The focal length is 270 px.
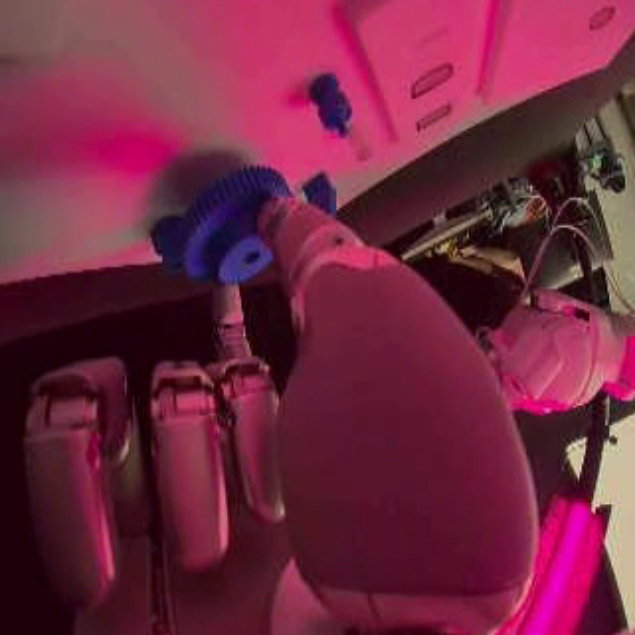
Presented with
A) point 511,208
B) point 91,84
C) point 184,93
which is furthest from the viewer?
point 511,208

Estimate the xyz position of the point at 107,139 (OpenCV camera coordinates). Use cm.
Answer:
(-7.0, -5.0, 6.7)

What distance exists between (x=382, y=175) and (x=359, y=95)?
115 millimetres

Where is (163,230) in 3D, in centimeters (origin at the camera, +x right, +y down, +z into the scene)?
(-8.3, -3.9, 12.8)

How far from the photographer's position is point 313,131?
0.419 feet

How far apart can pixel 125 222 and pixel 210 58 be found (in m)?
0.084

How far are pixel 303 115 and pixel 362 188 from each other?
0.132 m

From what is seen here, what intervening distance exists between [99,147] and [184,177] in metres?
0.045

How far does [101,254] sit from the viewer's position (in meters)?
0.120

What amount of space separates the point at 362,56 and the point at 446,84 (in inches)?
2.34

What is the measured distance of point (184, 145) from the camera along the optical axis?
9.3 cm

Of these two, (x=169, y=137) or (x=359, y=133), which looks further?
(x=359, y=133)

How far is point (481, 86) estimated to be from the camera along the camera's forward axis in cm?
12.7

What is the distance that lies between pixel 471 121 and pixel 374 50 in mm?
146

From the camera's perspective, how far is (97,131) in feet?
0.200

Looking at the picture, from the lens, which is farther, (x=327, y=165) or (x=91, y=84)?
(x=327, y=165)

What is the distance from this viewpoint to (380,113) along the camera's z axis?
5.24 inches

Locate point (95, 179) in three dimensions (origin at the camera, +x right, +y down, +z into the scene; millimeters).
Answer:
(-85, -45, 77)

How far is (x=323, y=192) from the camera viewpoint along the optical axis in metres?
0.175

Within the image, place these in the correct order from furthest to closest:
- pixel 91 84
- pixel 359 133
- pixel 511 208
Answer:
1. pixel 511 208
2. pixel 359 133
3. pixel 91 84

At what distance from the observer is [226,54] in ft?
0.218

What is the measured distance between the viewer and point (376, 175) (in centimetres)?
21.8
